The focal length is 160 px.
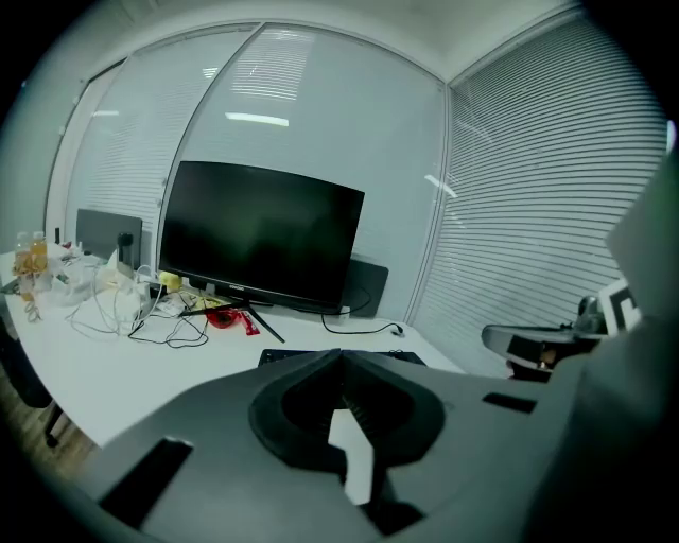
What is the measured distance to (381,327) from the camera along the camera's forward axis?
66.4 centimetres

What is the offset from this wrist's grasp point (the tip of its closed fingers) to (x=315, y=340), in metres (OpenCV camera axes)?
(-0.079, 0.160, 0.355)

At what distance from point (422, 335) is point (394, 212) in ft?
2.016

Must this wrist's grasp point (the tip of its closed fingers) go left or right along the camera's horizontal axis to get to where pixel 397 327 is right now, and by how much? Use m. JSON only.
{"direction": "right", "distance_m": 0.236}

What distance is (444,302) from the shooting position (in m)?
0.643

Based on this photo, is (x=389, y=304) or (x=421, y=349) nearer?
(x=421, y=349)

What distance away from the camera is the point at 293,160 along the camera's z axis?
55.8cm

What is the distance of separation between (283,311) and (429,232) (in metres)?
0.773

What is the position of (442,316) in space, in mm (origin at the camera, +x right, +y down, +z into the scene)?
(464, 203, 631)

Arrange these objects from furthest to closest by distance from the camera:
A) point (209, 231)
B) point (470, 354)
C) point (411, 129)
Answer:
point (411, 129)
point (470, 354)
point (209, 231)

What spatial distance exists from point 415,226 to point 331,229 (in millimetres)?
500

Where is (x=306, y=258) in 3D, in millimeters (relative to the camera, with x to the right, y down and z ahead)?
(-93, -37, 447)

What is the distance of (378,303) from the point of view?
27.19 inches

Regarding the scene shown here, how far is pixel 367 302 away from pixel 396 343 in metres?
0.202

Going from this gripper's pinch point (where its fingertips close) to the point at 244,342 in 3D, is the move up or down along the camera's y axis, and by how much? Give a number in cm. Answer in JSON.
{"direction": "down", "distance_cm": 13.1}

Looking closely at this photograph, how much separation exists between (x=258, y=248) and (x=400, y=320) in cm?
74.9

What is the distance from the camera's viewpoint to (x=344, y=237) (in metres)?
0.458

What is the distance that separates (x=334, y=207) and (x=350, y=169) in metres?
0.314

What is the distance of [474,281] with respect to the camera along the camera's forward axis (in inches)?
20.50

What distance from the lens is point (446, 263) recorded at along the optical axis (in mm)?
678

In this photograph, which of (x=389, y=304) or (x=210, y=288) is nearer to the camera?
(x=210, y=288)

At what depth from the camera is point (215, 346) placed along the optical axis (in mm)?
312

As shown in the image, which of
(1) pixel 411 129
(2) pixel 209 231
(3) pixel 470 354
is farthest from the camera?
(1) pixel 411 129

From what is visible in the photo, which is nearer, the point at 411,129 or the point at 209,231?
the point at 209,231

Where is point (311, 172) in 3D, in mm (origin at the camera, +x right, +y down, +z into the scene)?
(-111, -401, 584)

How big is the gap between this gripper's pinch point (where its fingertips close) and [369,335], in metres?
0.509

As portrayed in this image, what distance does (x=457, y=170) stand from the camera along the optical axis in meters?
0.647
